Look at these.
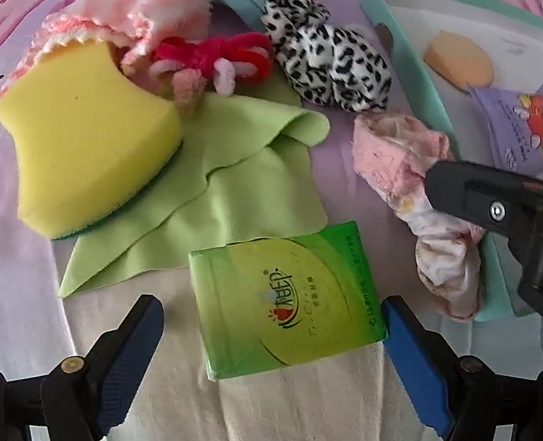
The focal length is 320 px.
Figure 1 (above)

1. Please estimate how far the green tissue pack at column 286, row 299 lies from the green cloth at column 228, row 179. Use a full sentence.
The distance of the green tissue pack at column 286, row 299 from the green cloth at column 228, row 179 is about 5.6cm.
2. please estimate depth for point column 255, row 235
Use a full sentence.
Relative to the camera, point column 255, row 235 sits at a depth of 11.6cm.
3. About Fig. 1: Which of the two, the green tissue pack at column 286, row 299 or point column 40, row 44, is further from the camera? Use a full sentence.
Given the green tissue pack at column 286, row 299 and point column 40, row 44, the farther one from the lens is point column 40, row 44.
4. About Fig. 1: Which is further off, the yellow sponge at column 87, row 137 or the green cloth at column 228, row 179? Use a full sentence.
From the camera's viewpoint, the farther of the yellow sponge at column 87, row 137 and the green cloth at column 228, row 179 is the green cloth.
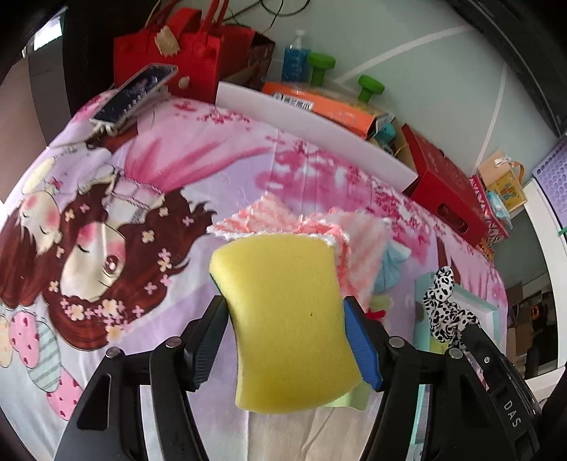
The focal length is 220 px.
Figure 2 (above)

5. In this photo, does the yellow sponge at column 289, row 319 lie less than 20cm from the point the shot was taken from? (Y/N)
Y
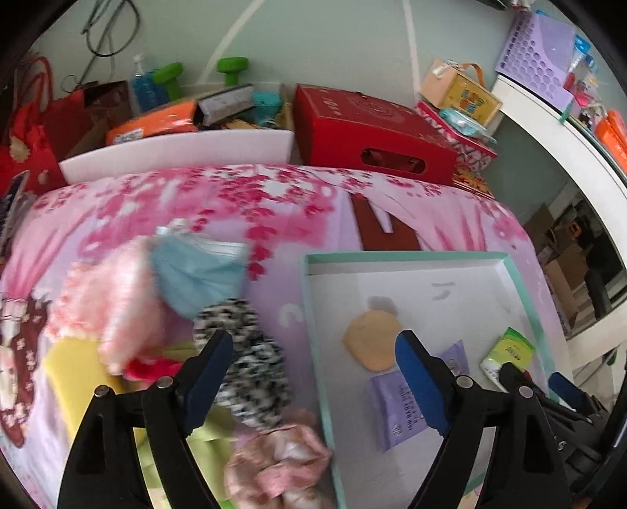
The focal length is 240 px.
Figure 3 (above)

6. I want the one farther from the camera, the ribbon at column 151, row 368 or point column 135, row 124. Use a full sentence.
Between point column 135, row 124 and the ribbon at column 151, row 368, the one that lies farther from the camera is point column 135, row 124.
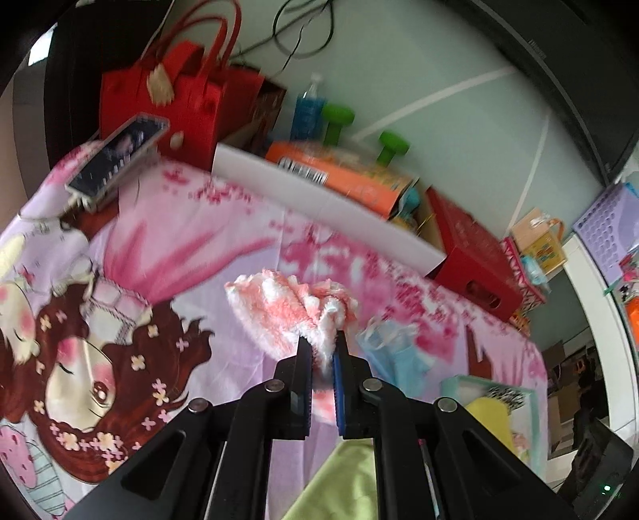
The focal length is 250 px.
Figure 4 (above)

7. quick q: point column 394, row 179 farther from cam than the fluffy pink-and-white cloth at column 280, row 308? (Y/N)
Y
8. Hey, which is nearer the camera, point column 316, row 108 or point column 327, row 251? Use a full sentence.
In the depth comparison of point column 316, row 108 and point column 327, row 251, the closer one is point column 327, row 251.
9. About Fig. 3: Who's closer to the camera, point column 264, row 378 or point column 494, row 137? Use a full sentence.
Checking point column 264, row 378 against point column 494, row 137, the one with less depth is point column 264, row 378.
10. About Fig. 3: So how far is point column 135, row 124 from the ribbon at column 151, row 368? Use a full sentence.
A string stretched from point column 135, row 124 to the ribbon at column 151, row 368 would measure 37.0cm.
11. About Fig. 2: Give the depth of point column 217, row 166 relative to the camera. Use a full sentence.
Point column 217, row 166 appears at a camera distance of 24.2cm.
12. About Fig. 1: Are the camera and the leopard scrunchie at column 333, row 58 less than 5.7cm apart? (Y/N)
N
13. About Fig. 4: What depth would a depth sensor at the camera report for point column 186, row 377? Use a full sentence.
The estimated depth of point column 186, row 377 from the camera is 16.2cm.
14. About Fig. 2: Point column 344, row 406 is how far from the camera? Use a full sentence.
The image puts point column 344, row 406 at a depth of 14.7cm.
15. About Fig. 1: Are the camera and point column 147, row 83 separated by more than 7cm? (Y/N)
Y
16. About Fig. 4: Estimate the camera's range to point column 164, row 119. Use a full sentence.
From where the picture was taken, point column 164, row 119 is about 24.8cm away.
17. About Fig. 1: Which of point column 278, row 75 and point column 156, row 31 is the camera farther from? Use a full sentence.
Of point column 278, row 75 and point column 156, row 31, the one sitting further away is point column 278, row 75.
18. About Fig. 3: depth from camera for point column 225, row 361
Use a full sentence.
As far as I can tell, point column 225, row 361 is 10.1cm from the camera.
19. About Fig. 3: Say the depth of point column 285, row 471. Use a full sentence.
The image puts point column 285, row 471 at a depth of 10.0cm.
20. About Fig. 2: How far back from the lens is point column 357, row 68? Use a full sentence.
The depth of point column 357, row 68 is 42.6cm.
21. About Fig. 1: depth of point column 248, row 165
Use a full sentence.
The camera is separated from point column 248, row 165 by 13.5cm.
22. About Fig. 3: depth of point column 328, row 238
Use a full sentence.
The depth of point column 328, row 238 is 24.4cm.
